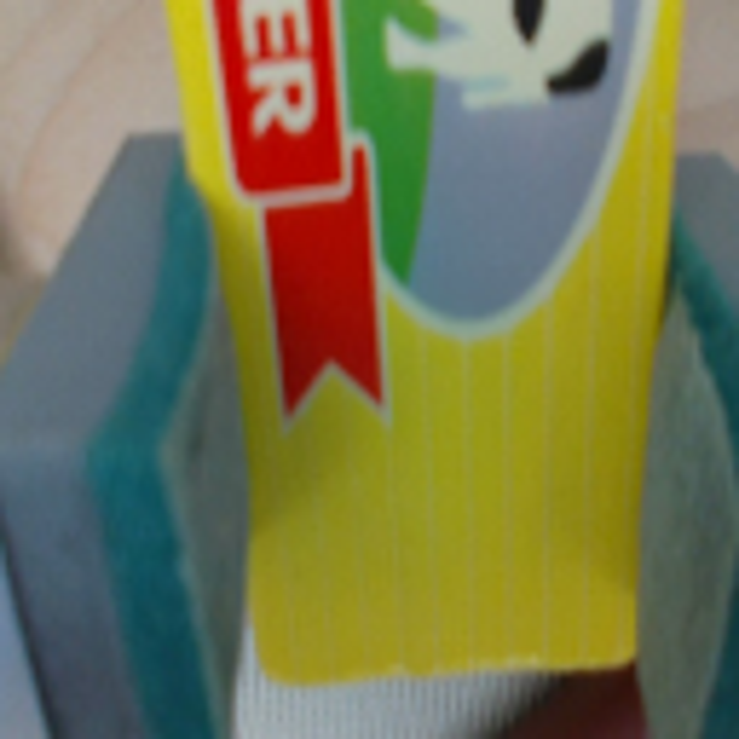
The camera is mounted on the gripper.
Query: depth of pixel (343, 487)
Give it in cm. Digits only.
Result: 7.8
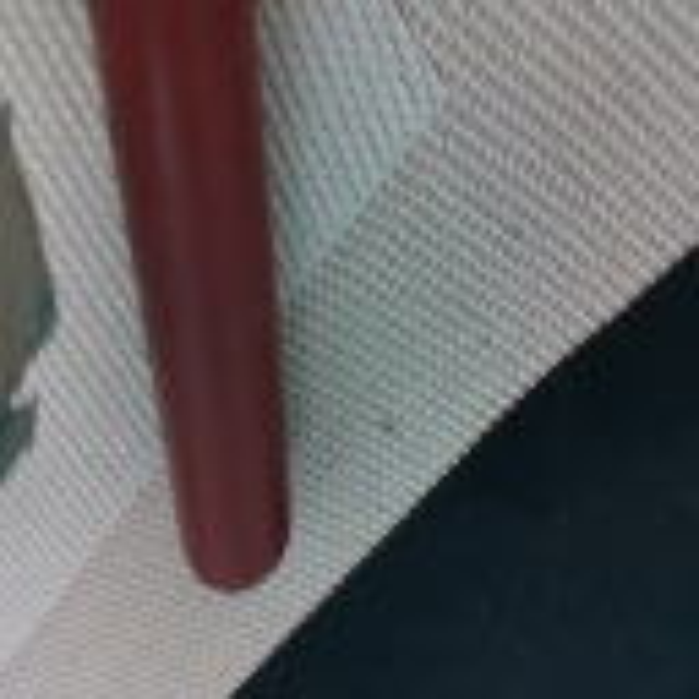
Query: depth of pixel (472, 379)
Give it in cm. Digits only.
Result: 11.9
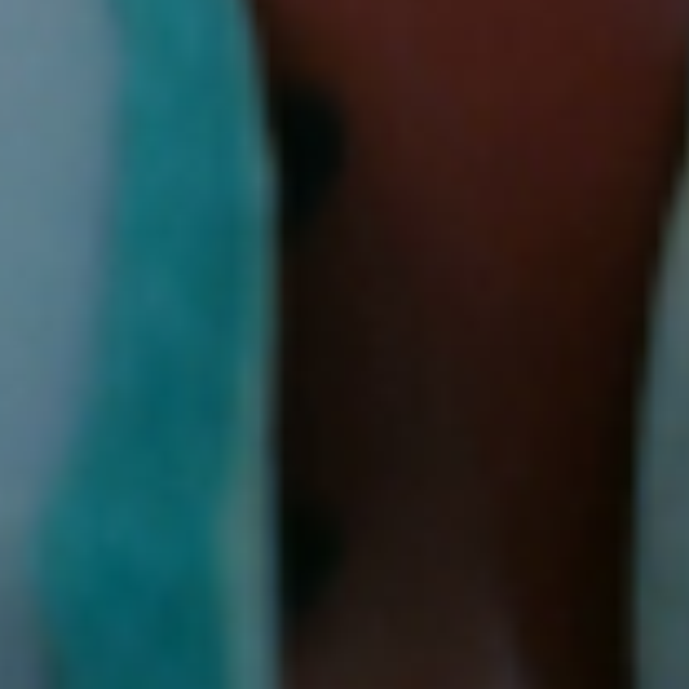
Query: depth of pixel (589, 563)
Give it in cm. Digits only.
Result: 8.0
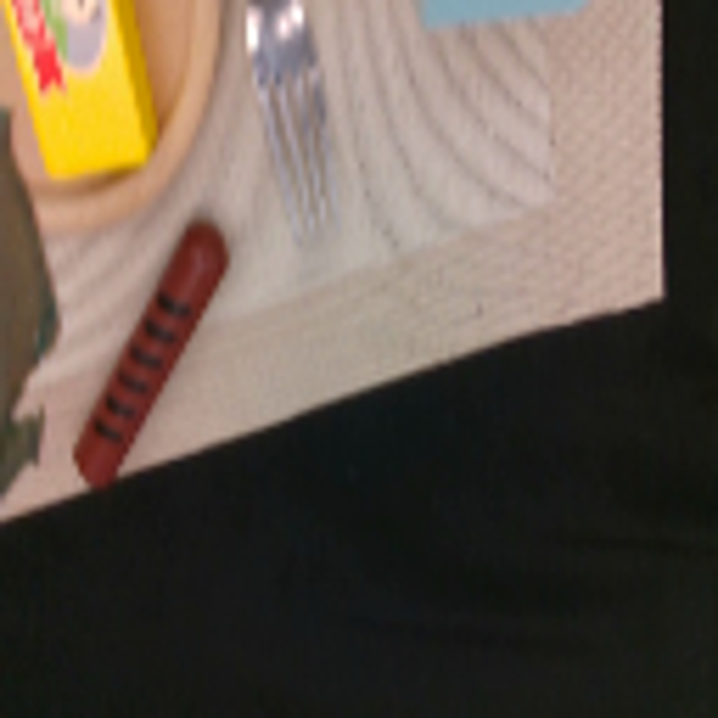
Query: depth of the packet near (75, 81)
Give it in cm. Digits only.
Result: 22.8
